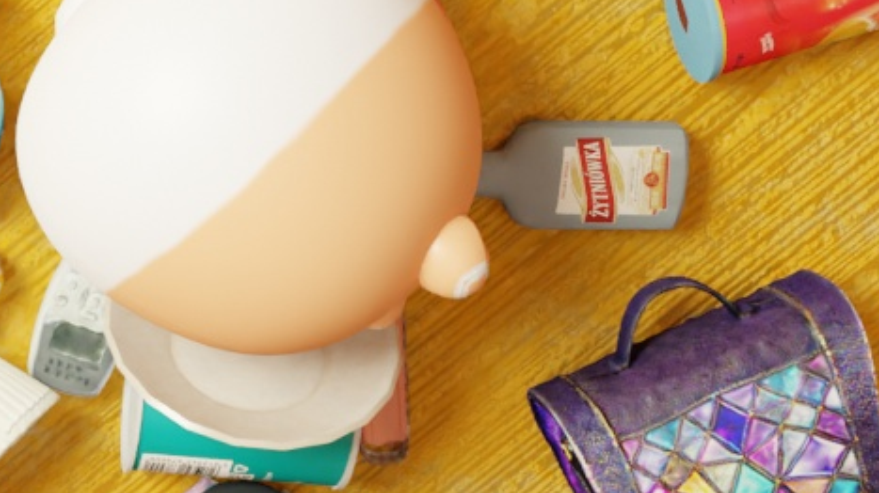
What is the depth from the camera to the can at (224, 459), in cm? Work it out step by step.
Edge pixels: (120, 424), (357, 449)
Actual span across the view ~ 15.7 cm
Span in pixels = sqrt((357 - 120)**2 + (449 - 424)**2) = 238 px
Focal length ~ 1730 px
Depth = focal length * actual span / span in pixels = 1730 * 15.7 / 238 = 114.1 cm
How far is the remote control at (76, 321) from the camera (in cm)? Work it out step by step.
Edge pixels: (64, 262), (64, 394)
Actual span across the view ~ 8.7 cm
Span in pixels = 394 - 262 = 132 px
Depth = focal length * actual span / span in pixels = 1730 * 8.7 / 132 = 114.0 cm
